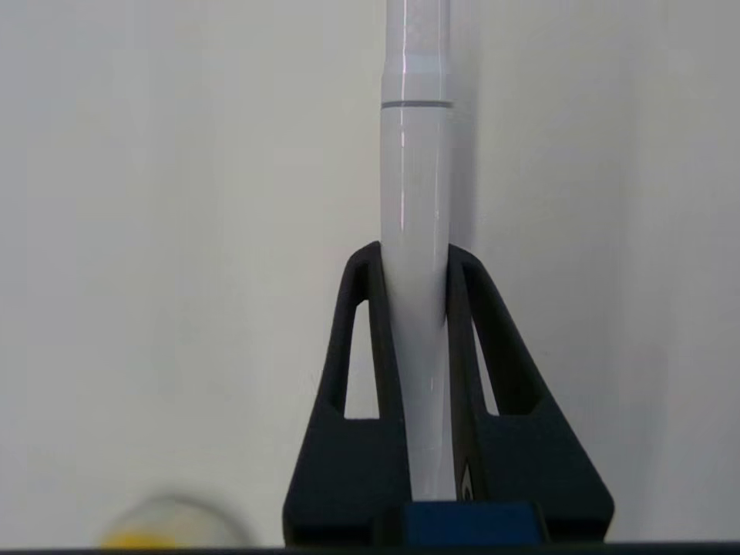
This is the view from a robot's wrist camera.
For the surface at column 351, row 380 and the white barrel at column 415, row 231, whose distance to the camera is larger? the surface at column 351, row 380
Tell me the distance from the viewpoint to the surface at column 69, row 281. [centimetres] roughly 22.0 cm
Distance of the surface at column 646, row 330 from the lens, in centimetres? roughly 17.5 cm
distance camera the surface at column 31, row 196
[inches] roughly 8.7 in
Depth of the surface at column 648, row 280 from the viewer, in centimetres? roughly 17.3 cm
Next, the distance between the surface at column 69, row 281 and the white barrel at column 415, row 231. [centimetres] roughly 17.4 cm
